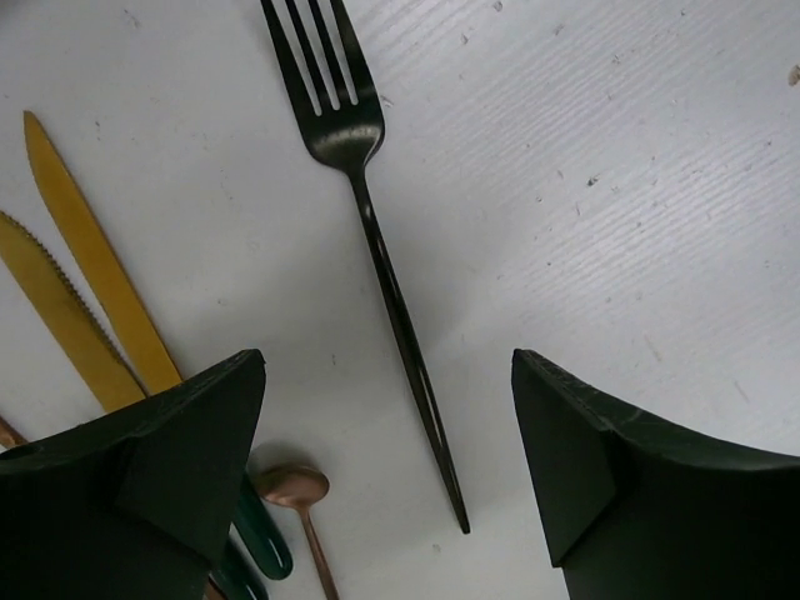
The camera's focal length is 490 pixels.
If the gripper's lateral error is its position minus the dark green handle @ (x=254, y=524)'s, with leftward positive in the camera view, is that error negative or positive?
Negative

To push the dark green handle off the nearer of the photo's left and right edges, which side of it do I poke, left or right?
Right

